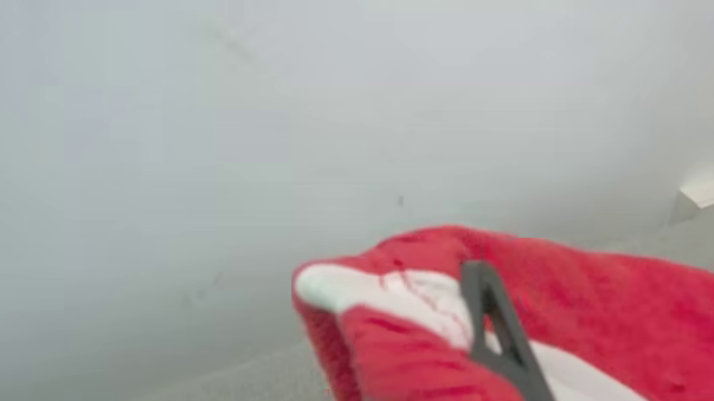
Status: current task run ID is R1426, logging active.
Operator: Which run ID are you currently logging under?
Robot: The current run ID is R1426.
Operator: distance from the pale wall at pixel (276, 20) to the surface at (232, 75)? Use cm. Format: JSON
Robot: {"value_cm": 5.2}
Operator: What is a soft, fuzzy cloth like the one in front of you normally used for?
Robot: A cloth like this is normally used for drying or wiping things, or for covering something to keep it warm.
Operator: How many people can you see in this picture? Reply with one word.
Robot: Zero
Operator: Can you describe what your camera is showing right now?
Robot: A soft red and white cloth lies bunched up in front of a pale wall, with a dark grey, slightly blurry angular part in front of it.
